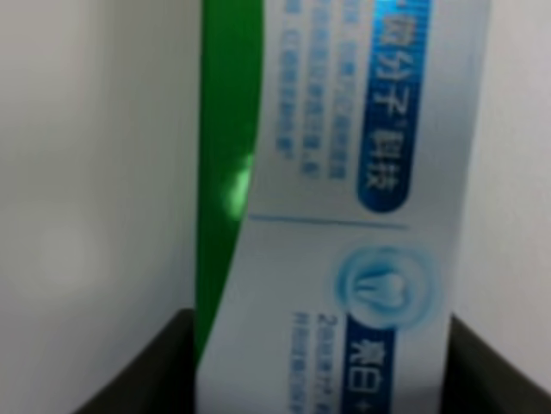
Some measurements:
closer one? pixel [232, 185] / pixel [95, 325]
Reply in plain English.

The closer one is pixel [232, 185].

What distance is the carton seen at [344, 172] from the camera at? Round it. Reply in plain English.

I'd estimate 0.09 metres.

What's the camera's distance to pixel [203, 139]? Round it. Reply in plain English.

I'd estimate 0.09 metres.

